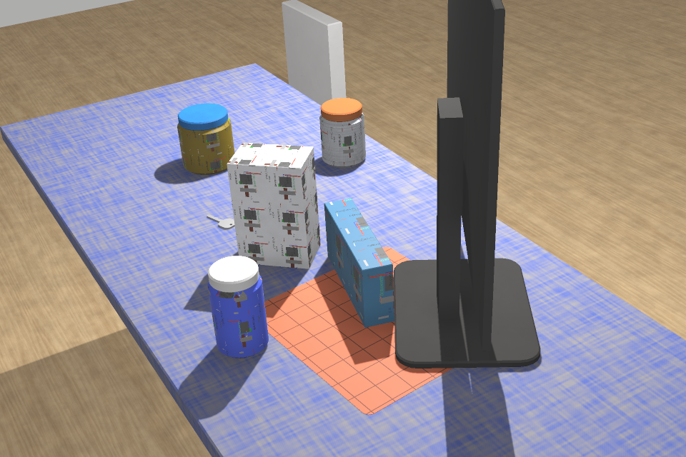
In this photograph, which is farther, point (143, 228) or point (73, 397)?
point (73, 397)

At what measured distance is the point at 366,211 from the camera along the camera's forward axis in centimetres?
137.1

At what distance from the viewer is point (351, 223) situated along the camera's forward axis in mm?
1171

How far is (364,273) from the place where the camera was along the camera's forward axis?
42.47 inches

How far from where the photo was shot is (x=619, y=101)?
12.405 feet

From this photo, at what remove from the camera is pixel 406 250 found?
1.268 metres

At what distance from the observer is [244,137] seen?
1.620 metres

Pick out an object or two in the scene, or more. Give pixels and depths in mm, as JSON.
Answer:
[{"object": "key", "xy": [224, 223], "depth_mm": 1355}, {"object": "monitor", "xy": [471, 197], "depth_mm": 904}]

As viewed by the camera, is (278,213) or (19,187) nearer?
(278,213)

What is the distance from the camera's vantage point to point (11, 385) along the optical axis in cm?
239.4

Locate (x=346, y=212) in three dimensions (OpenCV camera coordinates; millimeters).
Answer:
(5, -21, 1196)

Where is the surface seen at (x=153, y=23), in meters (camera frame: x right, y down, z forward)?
(-1.051, -1.142, 5.010)

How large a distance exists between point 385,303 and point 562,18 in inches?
156.32

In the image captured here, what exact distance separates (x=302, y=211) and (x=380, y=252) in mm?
142

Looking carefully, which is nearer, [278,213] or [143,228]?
[278,213]

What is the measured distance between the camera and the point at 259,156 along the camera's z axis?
1.196m

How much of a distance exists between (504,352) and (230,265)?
0.335 m

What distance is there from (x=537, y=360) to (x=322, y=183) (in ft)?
1.747
